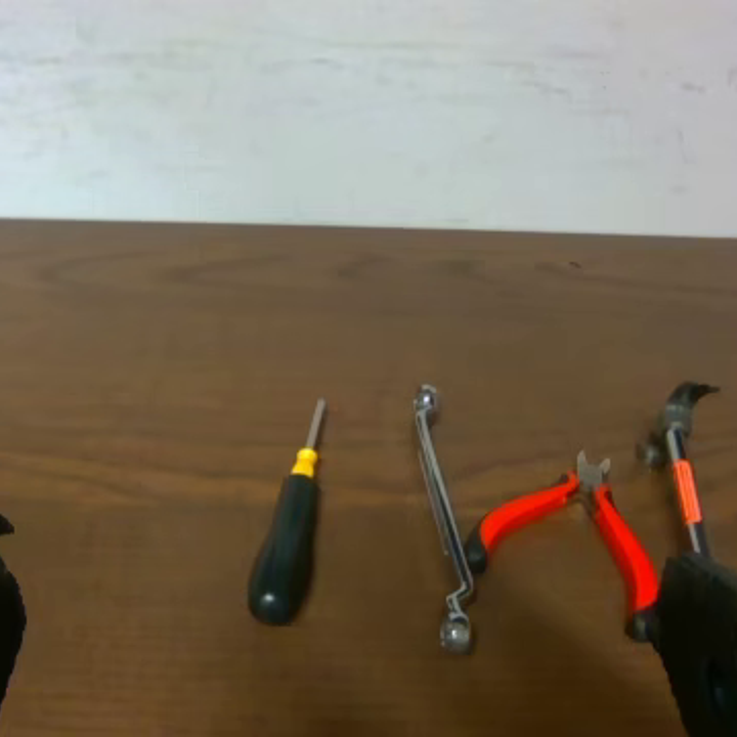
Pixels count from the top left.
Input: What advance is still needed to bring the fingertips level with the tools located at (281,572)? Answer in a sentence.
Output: The tools located at (281,572) lies ahead of the gripper tips, along the gripper axis, by 14.3 cm.
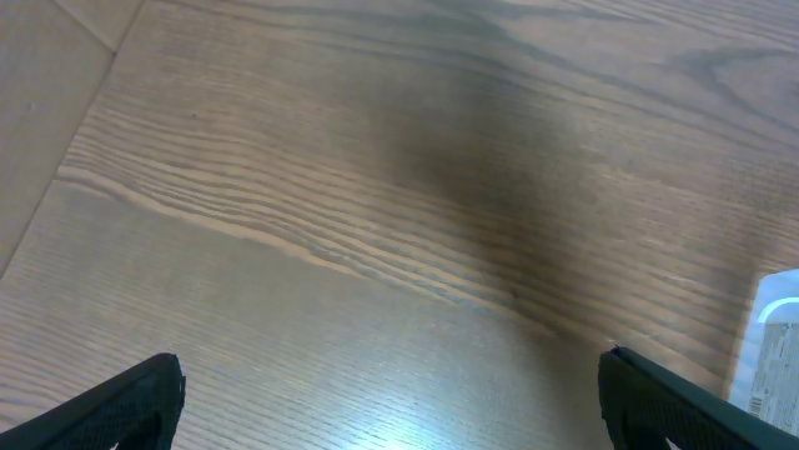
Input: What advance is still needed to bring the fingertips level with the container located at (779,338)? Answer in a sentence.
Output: The container located at (779,338) lies ahead of the gripper tips, along the gripper axis, by 15.8 cm.
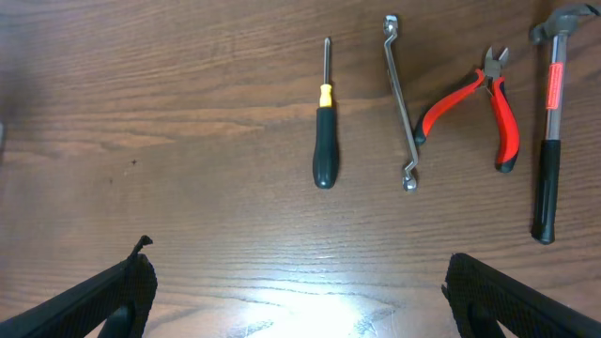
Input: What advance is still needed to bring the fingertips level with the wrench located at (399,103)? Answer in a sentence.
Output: The wrench located at (399,103) lies ahead of the gripper tips, along the gripper axis, by 20.7 cm.
